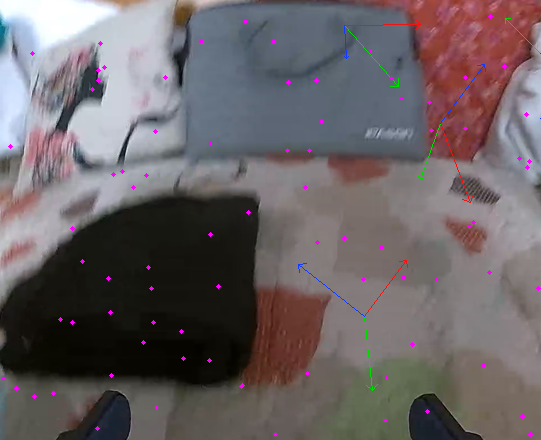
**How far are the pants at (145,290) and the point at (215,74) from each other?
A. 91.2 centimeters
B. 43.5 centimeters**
B

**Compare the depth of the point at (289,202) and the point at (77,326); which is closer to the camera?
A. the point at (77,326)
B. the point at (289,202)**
A

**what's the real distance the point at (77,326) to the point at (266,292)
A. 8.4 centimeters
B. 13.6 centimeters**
B

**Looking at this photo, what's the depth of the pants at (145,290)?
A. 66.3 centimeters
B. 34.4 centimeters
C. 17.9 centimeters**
C

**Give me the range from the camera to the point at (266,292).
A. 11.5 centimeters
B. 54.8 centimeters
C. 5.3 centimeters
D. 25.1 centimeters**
D

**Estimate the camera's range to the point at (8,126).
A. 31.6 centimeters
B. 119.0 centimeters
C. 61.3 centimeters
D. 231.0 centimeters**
C

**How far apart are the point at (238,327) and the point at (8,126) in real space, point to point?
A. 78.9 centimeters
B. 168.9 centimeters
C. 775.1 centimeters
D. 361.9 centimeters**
A

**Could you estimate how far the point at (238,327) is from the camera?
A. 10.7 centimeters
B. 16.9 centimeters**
B

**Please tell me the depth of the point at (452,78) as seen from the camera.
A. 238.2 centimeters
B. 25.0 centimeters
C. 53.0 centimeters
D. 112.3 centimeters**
C

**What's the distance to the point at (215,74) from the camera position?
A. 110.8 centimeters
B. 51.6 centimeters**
B

